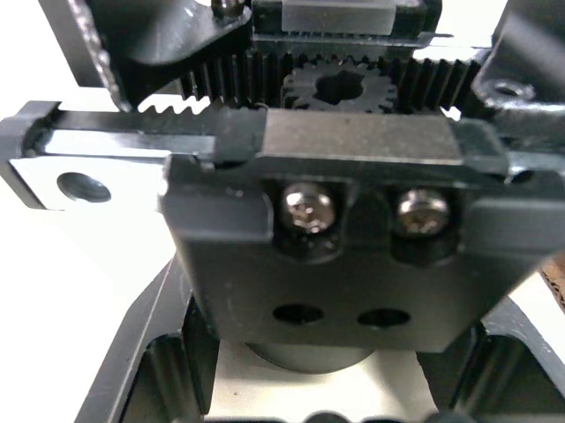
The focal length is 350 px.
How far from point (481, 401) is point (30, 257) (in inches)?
4.88

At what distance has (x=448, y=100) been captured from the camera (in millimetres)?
66

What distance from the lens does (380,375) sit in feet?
0.266

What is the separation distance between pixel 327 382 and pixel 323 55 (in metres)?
0.072

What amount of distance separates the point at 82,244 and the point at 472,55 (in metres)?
0.114

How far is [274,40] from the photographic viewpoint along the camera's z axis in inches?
2.59

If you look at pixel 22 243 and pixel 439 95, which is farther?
pixel 22 243

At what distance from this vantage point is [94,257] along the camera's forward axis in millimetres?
104

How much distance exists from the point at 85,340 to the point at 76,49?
0.216 feet

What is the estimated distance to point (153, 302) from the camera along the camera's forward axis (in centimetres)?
7.1

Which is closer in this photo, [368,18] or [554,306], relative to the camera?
[368,18]

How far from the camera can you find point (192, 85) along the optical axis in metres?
0.064

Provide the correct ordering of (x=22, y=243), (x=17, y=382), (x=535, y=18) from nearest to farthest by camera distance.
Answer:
(x=535, y=18)
(x=17, y=382)
(x=22, y=243)

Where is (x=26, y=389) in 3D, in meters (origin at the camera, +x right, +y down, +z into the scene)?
(-0.057, 0.041, 0.078)

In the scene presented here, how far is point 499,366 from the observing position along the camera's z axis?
0.212 feet

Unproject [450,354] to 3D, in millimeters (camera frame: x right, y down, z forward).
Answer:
(36, 31, 73)

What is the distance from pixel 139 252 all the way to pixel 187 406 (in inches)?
1.92

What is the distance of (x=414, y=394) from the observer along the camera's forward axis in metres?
0.077

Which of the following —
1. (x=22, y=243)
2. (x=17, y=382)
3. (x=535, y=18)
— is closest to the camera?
(x=535, y=18)

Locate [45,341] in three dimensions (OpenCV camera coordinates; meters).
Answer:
(-0.059, 0.033, 0.086)

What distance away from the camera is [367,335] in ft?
0.206

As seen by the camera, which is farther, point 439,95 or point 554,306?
point 554,306
